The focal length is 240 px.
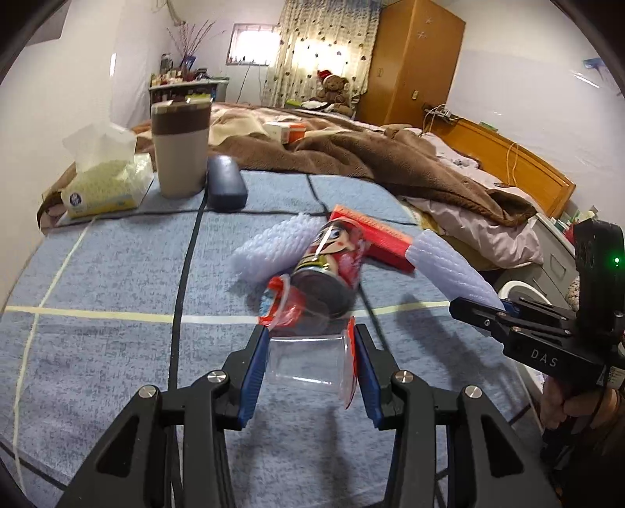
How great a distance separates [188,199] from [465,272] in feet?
1.068

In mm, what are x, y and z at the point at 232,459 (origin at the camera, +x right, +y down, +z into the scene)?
(-45, 110, 102)

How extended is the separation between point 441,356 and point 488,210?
75.4 cm

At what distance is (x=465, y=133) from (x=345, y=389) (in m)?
1.975

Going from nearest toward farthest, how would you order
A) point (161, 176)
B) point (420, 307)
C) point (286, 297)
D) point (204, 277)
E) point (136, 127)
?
1. point (286, 297)
2. point (204, 277)
3. point (420, 307)
4. point (161, 176)
5. point (136, 127)

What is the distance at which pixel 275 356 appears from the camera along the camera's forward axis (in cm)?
12.3

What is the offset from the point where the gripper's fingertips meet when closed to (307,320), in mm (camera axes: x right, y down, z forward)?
(-1, 2, 42)

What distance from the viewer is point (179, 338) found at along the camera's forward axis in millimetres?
151

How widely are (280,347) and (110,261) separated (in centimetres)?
20.1

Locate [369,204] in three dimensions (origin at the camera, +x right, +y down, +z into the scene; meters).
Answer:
(0.094, -0.103, 0.362)

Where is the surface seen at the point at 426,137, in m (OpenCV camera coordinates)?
(0.865, -0.975, 1.426)

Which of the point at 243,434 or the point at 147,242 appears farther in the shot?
the point at 147,242

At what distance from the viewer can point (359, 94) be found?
200.2 cm

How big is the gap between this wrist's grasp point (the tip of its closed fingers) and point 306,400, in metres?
0.050

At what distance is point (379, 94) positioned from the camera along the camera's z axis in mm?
1708

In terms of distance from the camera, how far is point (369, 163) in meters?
0.644

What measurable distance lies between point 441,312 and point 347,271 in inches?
4.94

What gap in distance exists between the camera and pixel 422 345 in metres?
0.186

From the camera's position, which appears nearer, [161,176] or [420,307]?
[420,307]

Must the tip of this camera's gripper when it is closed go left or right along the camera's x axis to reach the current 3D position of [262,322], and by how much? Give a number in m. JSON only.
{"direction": "left", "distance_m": 0.033}

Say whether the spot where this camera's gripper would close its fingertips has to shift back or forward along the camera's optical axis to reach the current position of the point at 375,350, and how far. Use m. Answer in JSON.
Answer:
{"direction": "back", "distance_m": 0.040}

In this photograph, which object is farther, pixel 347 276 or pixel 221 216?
pixel 221 216

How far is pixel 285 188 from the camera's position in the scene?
34.8cm

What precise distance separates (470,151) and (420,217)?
4.074 feet

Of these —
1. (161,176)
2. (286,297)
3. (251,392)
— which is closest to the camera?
(251,392)

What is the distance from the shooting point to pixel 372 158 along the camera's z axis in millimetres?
635

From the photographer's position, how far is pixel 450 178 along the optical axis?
62.8cm
